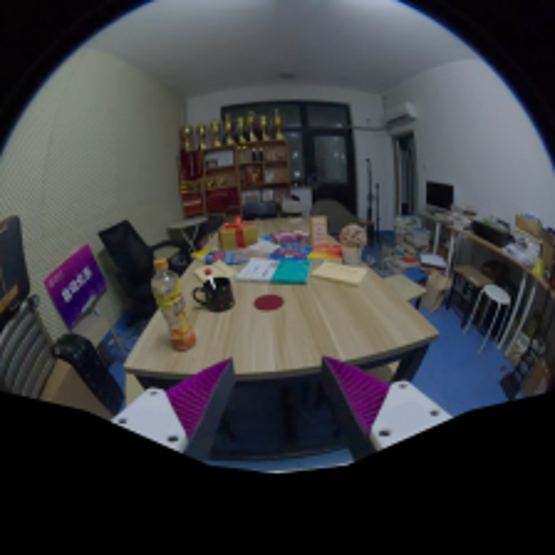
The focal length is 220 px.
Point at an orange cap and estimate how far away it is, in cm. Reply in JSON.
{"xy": [159, 263], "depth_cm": 39.8}
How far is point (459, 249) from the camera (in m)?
1.929
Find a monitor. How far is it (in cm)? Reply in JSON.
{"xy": [437, 194], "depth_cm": 213.6}
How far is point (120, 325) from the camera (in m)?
1.596
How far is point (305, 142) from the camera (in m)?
3.267
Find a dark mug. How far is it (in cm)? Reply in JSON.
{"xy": [219, 296], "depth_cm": 60.9}
